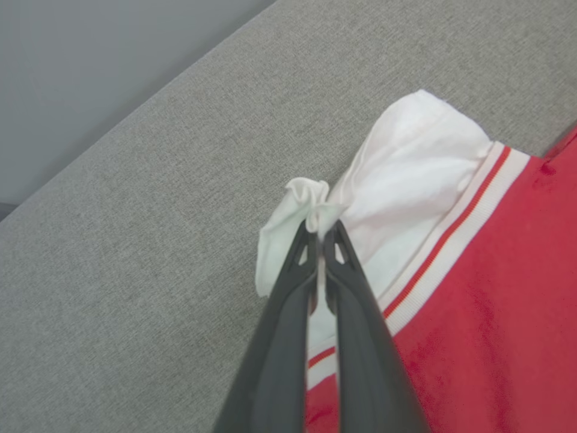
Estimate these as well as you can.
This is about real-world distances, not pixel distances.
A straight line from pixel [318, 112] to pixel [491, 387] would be 0.166 meters long.
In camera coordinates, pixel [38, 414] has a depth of 0.162 meters.
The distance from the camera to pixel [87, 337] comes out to 0.170 meters.
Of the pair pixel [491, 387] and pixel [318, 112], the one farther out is pixel [318, 112].
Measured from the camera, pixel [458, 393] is 0.128 meters away.
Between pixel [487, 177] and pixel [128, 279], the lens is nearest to pixel [487, 177].
